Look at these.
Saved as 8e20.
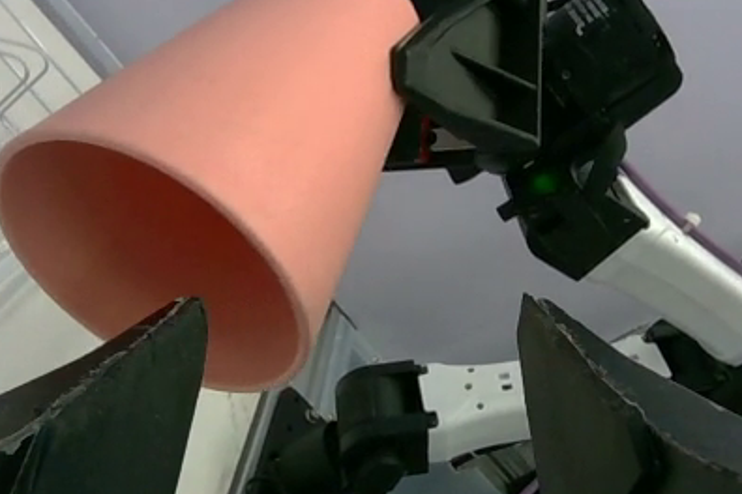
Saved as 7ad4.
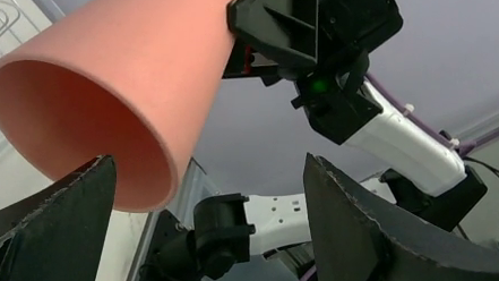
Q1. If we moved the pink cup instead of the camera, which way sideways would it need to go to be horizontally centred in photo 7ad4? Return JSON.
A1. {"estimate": "right"}

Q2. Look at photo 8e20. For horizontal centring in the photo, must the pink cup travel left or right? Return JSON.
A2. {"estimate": "right"}

